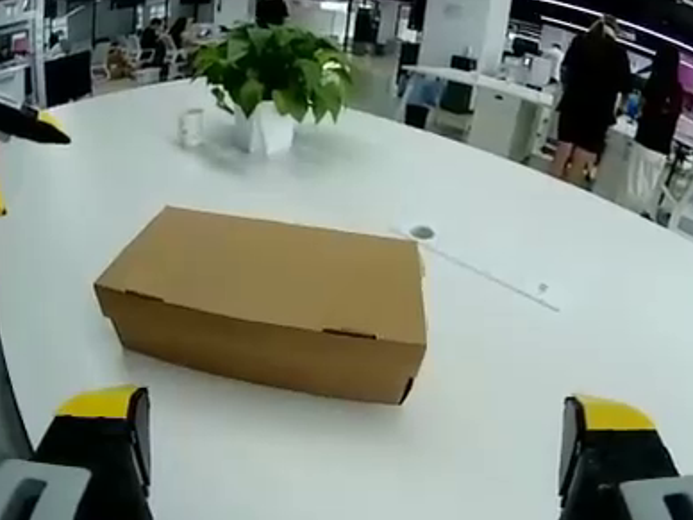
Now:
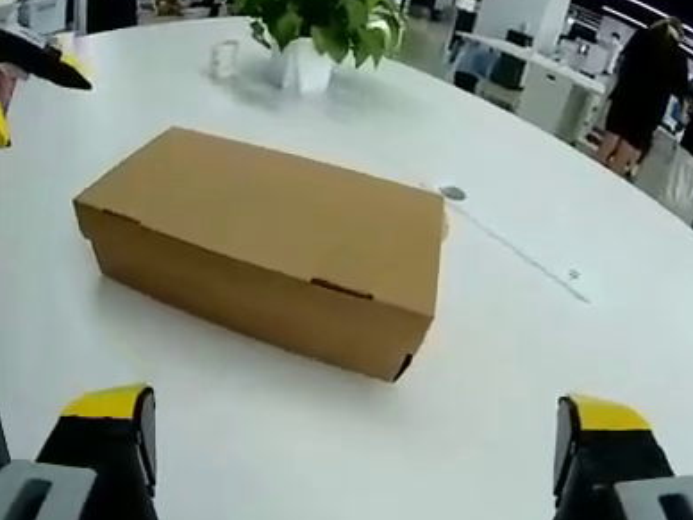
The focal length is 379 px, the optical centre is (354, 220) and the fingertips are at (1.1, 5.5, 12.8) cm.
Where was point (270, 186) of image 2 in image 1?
[266, 254]
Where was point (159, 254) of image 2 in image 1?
[176, 325]
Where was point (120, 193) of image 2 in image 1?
[134, 275]
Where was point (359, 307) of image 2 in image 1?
[361, 346]
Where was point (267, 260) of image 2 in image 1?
[276, 318]
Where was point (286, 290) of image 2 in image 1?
[292, 340]
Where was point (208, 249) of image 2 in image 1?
[221, 315]
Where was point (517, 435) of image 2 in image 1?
[515, 434]
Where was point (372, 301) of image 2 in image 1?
[375, 340]
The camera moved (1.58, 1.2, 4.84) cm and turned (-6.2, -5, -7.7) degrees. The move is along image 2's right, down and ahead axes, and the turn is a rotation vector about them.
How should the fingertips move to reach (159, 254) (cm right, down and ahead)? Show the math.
In image 1: (176, 325)
Lens distortion: noticeable, but triangulation still works here
With the camera's turn undone = (176, 325) rotated by (6.2, 5, 7.7) degrees = (209, 258)
Disparity in x = 209 − 159 = 50 px
Pixels from centre = 209 − 354 = -145 px
Depth = (focal length × move right − pixels from centre × move ahead) ÷ disparity = (379 × 1.58 − (-145) × 4.84) ÷ 50 = (598.82 − (-701.8)) ÷ 50 = 1300.62 ÷ 50 = 26.0 cm
Right of the camera ≈ -14.8 cm
Down from the camera ≈ 2.6 cm
Offset = (right, down, depth) − fingertips = (-14.8, 2.6, 26.0) − (1.1, 5.5, 12.8) = (-15.9, -2.9, 13.2) cm
Between the fingers? no
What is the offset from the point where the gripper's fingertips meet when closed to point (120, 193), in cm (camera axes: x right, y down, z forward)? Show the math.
In image 1: (134, 275)
Lens distortion: noticeable, but triangulation still works here
With the camera's turn undone = (134, 275) rotated by (6.2, 5, 7.7) degrees = (175, 206)
Disparity in x = 175 − 120 = 55 px
Pixels from centre = 175 − 354 = -179 px
Depth = (focal length × move right − pixels from centre × move ahead) ÷ disparity = (379 × 1.58 − (-179) × 4.84) ÷ 55 = (598.82 − (-866.36)) ÷ 55 = 1465.18 ÷ 55 = 26.6 cm
Right of the camera ≈ -19.2 cm
Down from the camera ≈ -2.1 cm
Offset = (right, down, depth) − fingertips = (-19.2, -2.1, 26.6) − (1.1, 5.5, 12.8) = (-20.3, -7.6, 13.8) cm
Between the fingers? no
